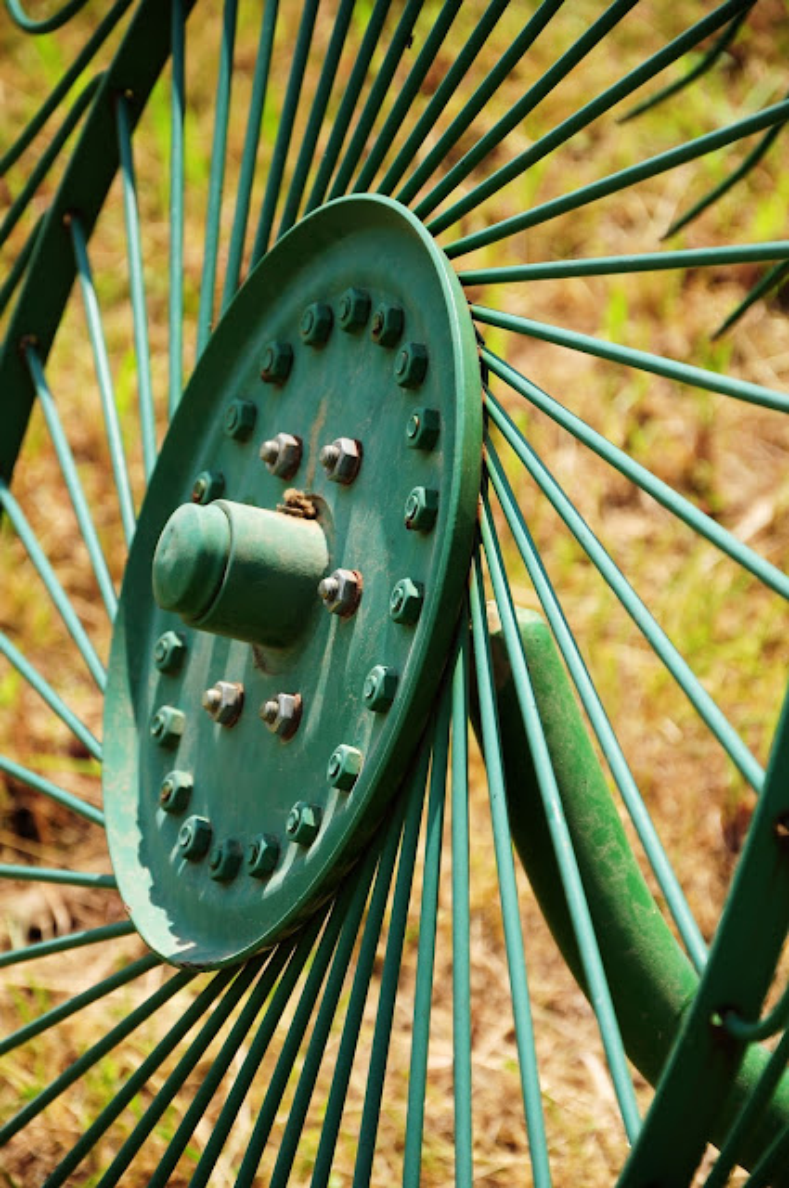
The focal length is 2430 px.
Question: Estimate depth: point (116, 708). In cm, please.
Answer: 128.9cm

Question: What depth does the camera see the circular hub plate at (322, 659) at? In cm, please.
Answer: 114.8cm

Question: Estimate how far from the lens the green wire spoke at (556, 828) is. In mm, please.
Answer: 1025mm

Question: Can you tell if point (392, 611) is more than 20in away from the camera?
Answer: yes

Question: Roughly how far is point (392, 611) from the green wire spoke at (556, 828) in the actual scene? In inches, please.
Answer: 5.0in

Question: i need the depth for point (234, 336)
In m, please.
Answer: 1.268m

